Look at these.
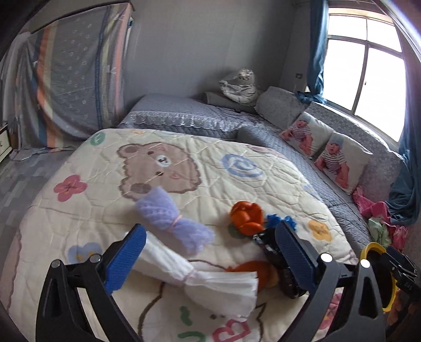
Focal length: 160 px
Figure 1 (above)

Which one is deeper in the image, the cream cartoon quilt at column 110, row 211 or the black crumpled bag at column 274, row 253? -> cream cartoon quilt
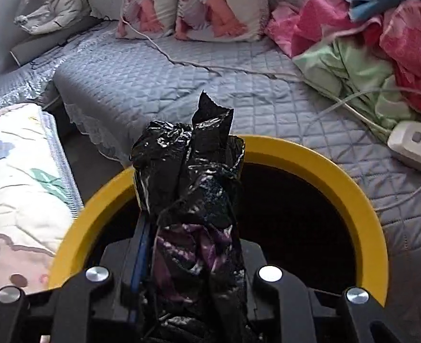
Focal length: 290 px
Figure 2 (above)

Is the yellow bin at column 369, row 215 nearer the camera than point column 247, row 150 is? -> Yes.
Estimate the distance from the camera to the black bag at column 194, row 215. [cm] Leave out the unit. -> 9.1
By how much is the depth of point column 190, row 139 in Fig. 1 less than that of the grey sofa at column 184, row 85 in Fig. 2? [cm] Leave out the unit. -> 15.4
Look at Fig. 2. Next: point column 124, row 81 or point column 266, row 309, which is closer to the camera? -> point column 266, row 309
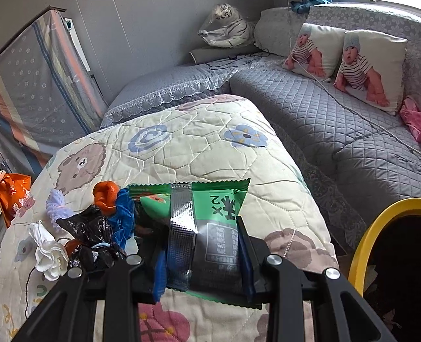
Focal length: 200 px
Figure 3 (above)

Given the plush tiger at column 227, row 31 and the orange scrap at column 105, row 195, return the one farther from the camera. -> plush tiger
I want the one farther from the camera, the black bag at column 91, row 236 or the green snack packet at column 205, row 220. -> black bag
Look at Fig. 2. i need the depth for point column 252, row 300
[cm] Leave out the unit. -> 7.4
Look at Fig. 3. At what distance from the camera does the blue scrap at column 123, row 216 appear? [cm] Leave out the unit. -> 25.0
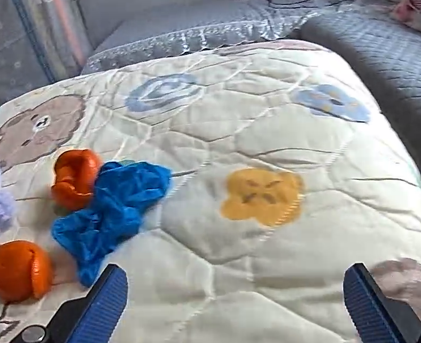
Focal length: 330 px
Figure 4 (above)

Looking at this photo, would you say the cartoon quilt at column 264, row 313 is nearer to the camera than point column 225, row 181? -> Yes.
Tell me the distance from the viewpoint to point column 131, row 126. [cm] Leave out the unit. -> 38.9
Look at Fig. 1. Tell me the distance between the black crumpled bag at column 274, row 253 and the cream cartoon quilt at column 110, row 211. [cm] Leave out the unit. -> 25.8
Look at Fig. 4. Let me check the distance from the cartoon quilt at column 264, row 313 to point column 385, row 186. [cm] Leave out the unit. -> 13.6
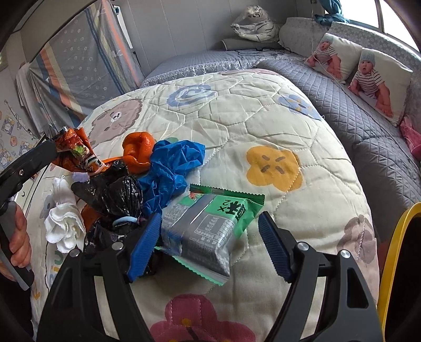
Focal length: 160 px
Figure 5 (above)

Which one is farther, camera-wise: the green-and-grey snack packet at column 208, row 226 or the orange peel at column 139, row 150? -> orange peel
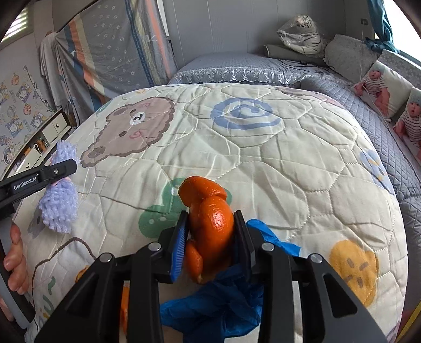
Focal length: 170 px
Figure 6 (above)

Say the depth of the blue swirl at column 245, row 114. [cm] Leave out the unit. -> 25.0
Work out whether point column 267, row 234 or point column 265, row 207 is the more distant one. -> point column 265, row 207
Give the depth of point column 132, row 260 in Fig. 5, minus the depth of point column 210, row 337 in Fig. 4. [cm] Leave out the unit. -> -9.6
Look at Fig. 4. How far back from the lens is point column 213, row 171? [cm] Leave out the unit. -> 27.7
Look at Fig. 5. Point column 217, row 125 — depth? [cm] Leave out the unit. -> 23.2
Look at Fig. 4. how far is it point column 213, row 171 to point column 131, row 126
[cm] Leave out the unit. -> 15.9
